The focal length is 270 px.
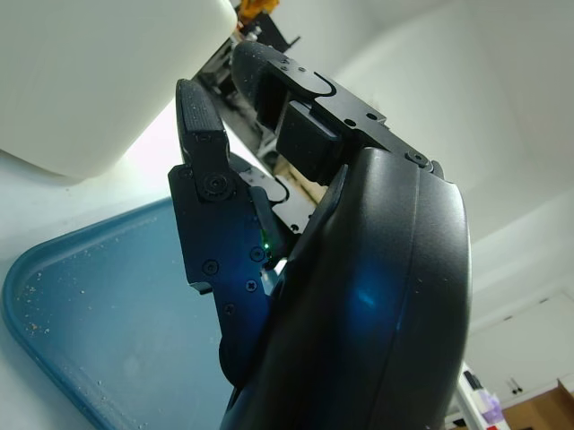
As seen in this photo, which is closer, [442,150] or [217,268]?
[217,268]

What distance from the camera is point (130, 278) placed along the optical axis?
18.9 centimetres

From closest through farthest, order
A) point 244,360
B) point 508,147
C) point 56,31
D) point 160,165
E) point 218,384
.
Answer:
point 244,360 → point 56,31 → point 218,384 → point 160,165 → point 508,147

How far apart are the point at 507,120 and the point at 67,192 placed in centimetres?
441.5

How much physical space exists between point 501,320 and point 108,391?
4756mm

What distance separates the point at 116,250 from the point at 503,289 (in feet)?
15.041

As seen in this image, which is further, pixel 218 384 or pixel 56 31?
pixel 218 384

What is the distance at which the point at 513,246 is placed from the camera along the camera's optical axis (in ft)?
11.071

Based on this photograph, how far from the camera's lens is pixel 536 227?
329.5 cm

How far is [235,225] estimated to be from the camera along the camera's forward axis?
7.6 cm

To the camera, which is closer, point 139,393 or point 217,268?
point 217,268

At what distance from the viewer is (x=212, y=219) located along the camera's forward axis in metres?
0.076

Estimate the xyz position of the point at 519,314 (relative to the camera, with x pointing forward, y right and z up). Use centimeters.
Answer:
(344.2, 316.3, -136.6)

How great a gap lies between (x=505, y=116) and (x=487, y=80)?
0.506 meters

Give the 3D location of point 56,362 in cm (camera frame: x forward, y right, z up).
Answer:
(12.9, -10.8, -7.5)

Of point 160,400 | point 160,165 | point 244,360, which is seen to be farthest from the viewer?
point 160,165

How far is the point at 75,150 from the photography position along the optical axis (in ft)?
0.575

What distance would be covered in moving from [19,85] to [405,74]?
403.9 centimetres

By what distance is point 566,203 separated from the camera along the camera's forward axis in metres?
3.174

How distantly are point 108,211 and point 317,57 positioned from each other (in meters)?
3.927

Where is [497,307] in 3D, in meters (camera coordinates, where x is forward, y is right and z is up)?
(3.495, 2.893, -1.283)

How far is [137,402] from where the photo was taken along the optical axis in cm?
14.9

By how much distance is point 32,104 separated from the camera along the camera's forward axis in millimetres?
149
